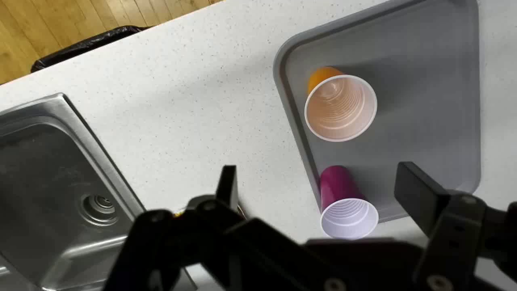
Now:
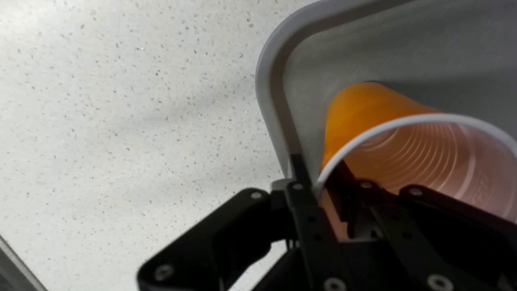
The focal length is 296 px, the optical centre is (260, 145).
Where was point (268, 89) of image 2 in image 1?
[278, 74]
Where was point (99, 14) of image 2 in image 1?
[193, 40]
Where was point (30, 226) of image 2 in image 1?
[138, 161]
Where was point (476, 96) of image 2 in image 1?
[377, 73]
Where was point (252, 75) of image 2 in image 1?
[270, 66]
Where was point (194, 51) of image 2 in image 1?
[241, 57]
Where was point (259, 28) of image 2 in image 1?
[273, 45]
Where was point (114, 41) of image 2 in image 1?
[200, 53]
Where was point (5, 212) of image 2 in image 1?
[124, 153]
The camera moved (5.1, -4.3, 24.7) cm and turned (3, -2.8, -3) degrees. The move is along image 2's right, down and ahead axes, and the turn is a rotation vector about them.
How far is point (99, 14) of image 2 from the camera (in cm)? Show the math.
Match in image 1: (193, 40)
Lens distortion: small
Without the rotation = (193, 40) rotated by (-3, 2.8, 3) degrees = (214, 55)
Parallax in x = 214 - 99 = 115 px
Pixels from centre = 214 - 260 = -46 px
Depth = (focal length · move right - pixels from centre · move ahead) / parallax = (296 · 5.1 - (-46) · 24.7) / 115 = (1509.6 - (-1136.2)) / 115 = 2645.8 / 115 = 23.0 cm
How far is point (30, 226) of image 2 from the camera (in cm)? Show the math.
Match in image 1: (138, 161)
Lens distortion: small
Without the rotation = (138, 161) rotated by (-3, 2.8, 3) degrees = (153, 170)
Parallax in x = 153 - 30 = 123 px
Pixels from centre = 153 - 260 = -107 px
Depth = (focal length · move right - pixels from centre · move ahead) / parallax = (296 · 5.1 - (-107) · 24.7) / 123 = (1509.6 - (-2642.9)) / 123 = 4152.5 / 123 = 33.8 cm
